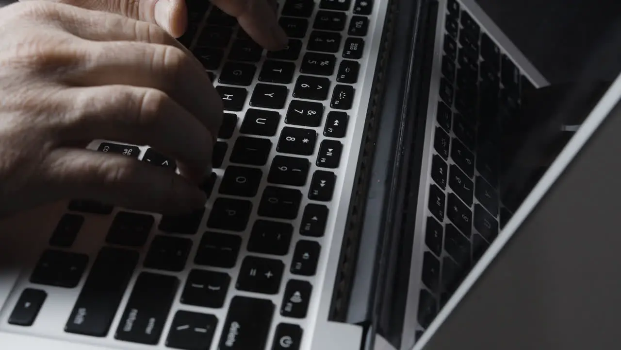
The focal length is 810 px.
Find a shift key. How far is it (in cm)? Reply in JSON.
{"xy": [102, 292], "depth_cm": 31.5}
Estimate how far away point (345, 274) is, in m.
0.326
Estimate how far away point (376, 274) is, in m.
0.322
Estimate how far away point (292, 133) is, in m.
0.375
